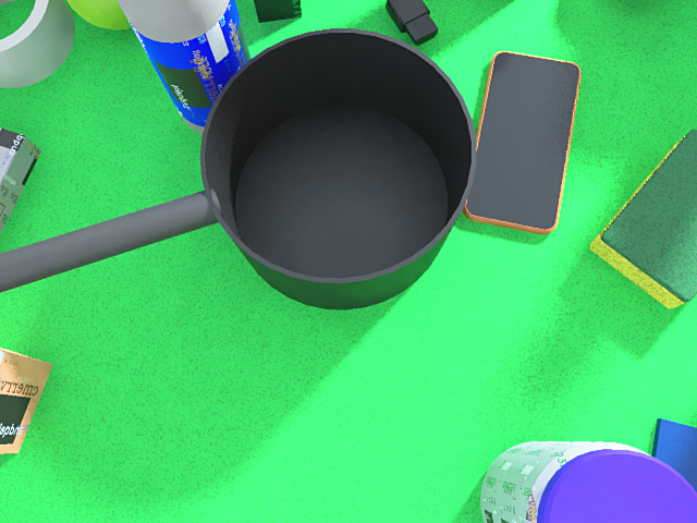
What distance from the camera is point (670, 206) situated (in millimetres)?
458

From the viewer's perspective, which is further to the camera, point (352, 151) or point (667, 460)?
point (352, 151)

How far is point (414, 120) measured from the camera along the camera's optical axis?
490 mm

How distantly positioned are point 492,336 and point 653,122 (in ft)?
0.677

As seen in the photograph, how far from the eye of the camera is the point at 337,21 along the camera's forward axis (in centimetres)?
53.5

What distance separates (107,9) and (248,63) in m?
0.151

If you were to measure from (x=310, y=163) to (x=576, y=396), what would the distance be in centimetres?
25.1

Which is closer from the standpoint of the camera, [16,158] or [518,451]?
[518,451]

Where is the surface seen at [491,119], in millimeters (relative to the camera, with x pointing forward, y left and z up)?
(500, -108, 107)

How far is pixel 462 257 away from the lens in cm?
48.1

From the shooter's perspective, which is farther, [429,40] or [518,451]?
[429,40]

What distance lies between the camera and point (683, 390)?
0.454 meters

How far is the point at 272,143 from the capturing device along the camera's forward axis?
0.503 metres

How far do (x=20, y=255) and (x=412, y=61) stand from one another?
0.270 m

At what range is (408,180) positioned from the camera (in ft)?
1.618

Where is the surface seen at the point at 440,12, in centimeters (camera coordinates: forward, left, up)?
(53.5, -7.4, 20.2)

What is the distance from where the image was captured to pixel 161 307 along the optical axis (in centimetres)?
47.4
